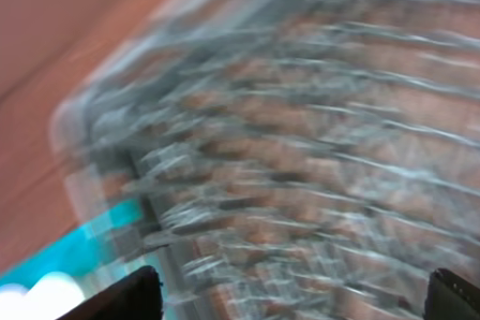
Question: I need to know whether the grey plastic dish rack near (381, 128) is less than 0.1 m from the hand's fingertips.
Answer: no

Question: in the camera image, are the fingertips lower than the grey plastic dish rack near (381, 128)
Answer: yes

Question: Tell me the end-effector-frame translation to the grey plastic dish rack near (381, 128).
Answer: 0.078 m right; 0.033 m down; 0.222 m forward

